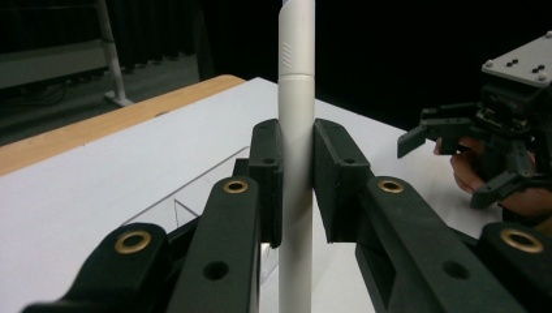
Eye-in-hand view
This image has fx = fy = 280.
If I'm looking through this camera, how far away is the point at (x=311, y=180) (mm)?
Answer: 95
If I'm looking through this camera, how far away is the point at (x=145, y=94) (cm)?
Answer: 188.7
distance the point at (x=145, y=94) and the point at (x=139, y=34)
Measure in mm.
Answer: 536
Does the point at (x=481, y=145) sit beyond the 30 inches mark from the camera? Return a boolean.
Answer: false
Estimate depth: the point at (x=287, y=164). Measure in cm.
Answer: 9.2
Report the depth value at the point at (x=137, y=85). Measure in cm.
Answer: 201.0
